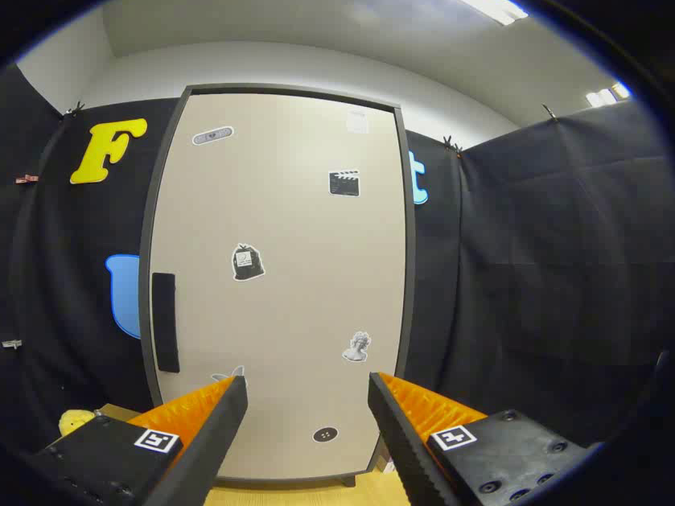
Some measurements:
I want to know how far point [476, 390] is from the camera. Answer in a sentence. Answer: That's 30.8 inches.
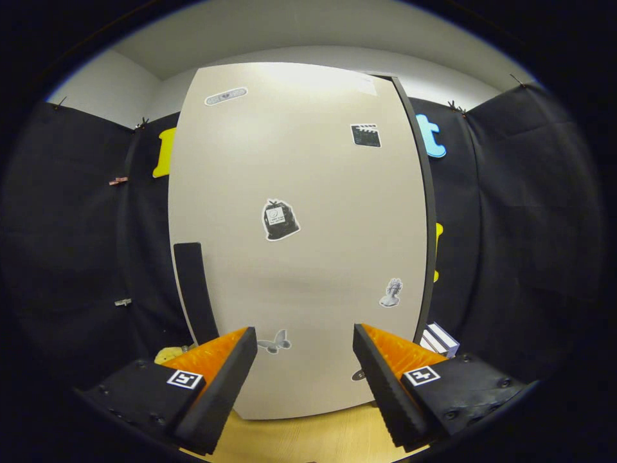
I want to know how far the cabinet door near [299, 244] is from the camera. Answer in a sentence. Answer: That's 10.2 inches.
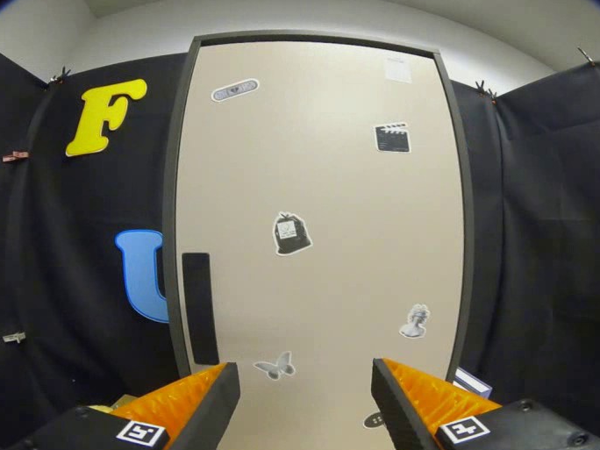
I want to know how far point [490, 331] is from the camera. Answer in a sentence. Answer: That's 33.2 inches.
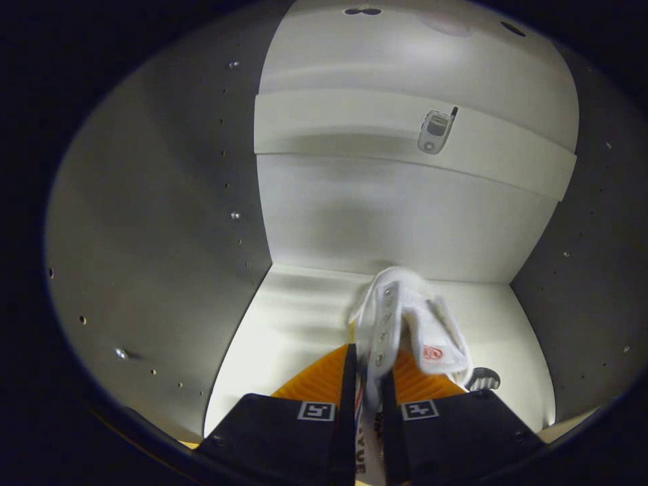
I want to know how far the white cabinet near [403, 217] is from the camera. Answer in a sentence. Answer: That's 8.2 inches.
